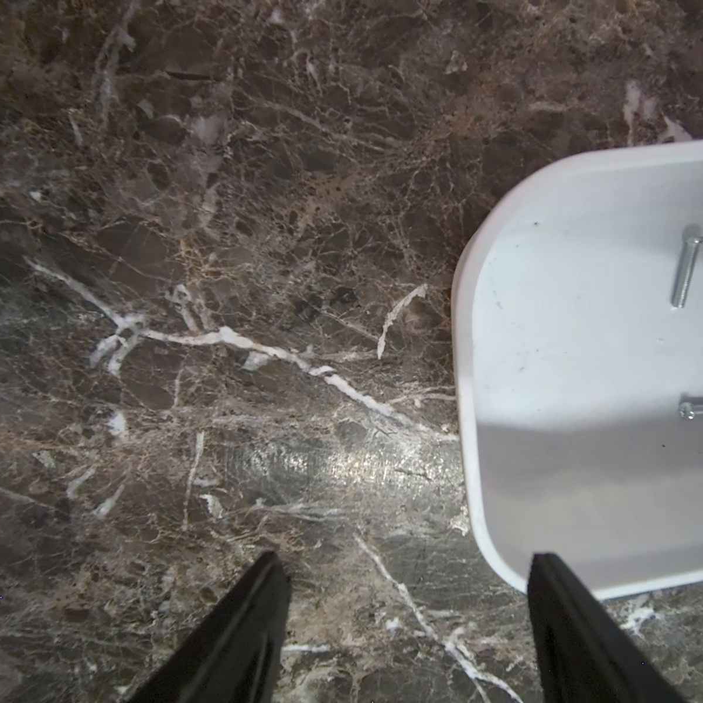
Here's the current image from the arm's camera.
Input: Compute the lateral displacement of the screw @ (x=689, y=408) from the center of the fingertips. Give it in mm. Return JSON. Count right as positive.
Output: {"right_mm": 150}
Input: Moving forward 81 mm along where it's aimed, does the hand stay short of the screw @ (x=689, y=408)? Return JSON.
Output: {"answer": true}
